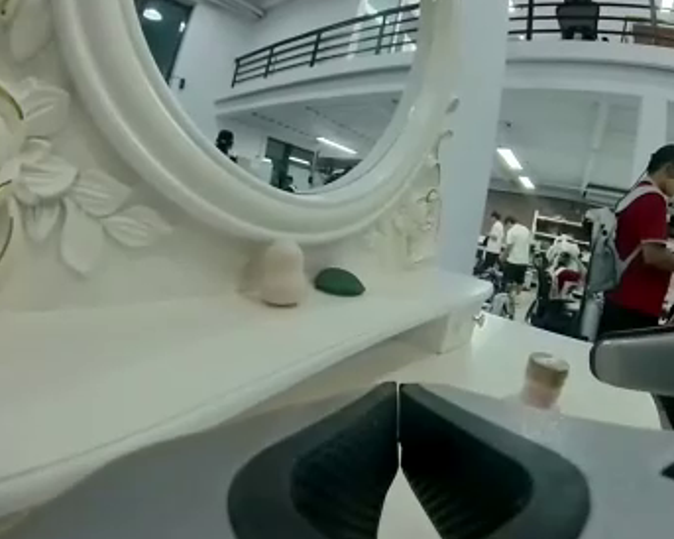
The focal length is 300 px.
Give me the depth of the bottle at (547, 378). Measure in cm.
Somewhere near 16.8 cm.
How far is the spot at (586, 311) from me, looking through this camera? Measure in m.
About 1.133 m.
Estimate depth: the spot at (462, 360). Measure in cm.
Maybe 38.4 cm.
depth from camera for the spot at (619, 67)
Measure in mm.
About 1425 mm from the camera.
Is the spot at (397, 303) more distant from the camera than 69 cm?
no
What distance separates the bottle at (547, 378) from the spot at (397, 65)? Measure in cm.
~358.8 cm
